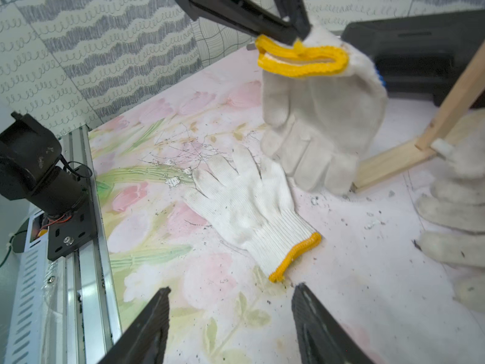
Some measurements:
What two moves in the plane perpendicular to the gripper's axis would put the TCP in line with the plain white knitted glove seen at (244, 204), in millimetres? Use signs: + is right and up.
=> (18, -65)
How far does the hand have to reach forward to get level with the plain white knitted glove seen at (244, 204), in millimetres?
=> 176
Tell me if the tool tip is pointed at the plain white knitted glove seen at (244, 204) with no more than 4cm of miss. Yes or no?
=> no
